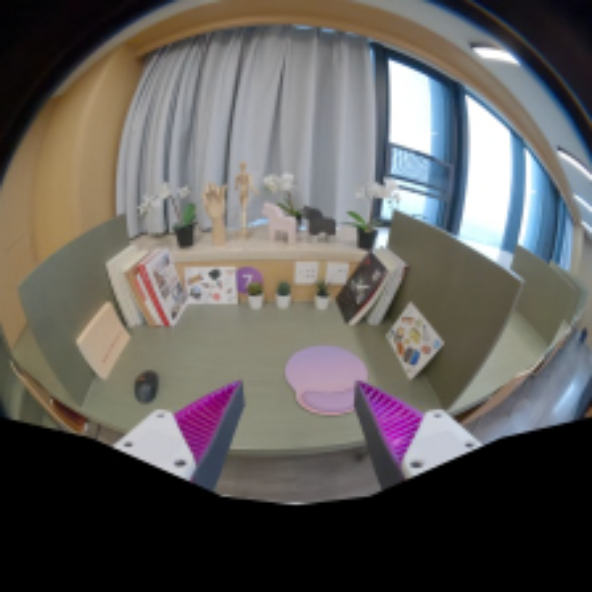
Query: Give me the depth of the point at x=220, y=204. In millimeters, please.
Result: It's 785 mm away.
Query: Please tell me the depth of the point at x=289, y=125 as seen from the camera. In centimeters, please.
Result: About 92.7 cm.
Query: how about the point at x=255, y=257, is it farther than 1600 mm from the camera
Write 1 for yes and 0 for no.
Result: 0
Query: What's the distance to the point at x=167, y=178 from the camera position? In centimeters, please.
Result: The depth is 91.1 cm.
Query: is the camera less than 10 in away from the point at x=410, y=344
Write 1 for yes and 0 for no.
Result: 0
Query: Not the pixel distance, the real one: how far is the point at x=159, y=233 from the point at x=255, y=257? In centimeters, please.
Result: Just about 63.4 cm.
